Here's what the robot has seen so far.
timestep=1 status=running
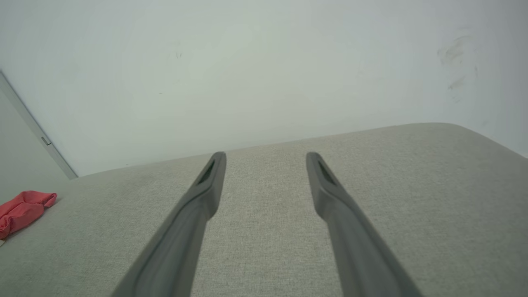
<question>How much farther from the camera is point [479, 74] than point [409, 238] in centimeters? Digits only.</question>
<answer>30.3</answer>
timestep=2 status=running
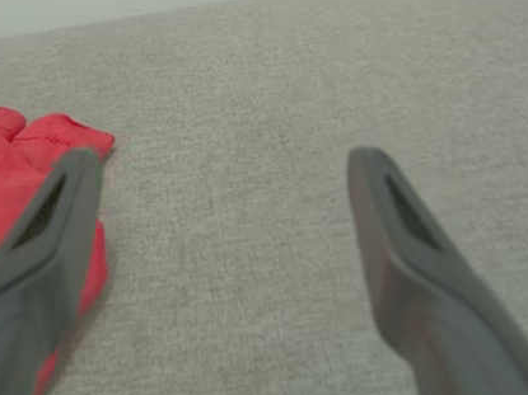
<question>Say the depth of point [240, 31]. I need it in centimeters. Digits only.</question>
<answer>38.0</answer>
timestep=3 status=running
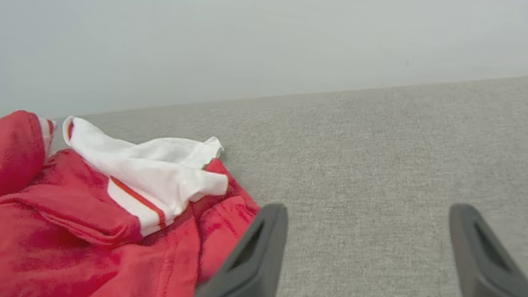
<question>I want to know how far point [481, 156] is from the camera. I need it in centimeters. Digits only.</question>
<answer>25.8</answer>
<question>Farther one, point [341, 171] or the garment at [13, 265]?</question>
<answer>point [341, 171]</answer>
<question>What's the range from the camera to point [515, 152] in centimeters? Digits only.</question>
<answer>25.4</answer>
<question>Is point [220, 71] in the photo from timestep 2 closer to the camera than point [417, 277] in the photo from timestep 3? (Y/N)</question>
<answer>N</answer>
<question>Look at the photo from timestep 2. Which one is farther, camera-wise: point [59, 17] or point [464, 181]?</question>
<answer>point [59, 17]</answer>
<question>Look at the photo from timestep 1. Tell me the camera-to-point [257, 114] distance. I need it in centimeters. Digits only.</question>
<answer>63.0</answer>
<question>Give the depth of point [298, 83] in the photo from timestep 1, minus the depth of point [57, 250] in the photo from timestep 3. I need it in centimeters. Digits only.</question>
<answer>34.1</answer>
